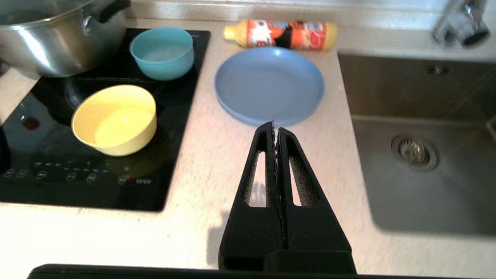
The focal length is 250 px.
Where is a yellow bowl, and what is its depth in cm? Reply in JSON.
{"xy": [114, 118], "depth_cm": 43.2}
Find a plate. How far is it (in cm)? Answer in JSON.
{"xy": [269, 80], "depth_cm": 50.0}
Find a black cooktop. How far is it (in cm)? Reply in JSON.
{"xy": [55, 173], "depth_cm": 37.9}
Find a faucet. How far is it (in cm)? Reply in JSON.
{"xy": [460, 25], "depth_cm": 55.1}
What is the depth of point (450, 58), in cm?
57.7
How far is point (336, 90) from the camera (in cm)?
49.7
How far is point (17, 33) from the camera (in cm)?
39.1
